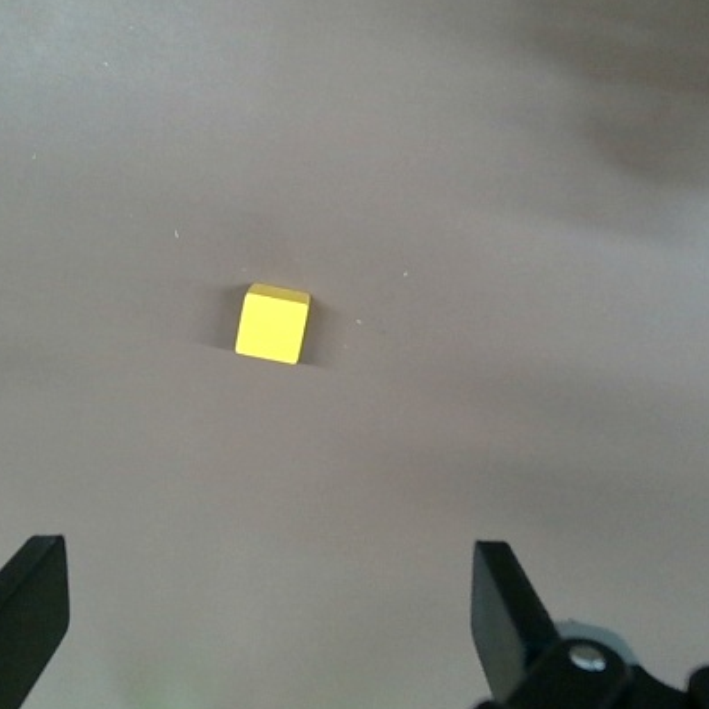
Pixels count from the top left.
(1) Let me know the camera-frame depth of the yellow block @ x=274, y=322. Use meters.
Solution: Close to 0.539 m.
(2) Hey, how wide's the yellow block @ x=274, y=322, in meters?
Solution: Approximately 0.056 m.
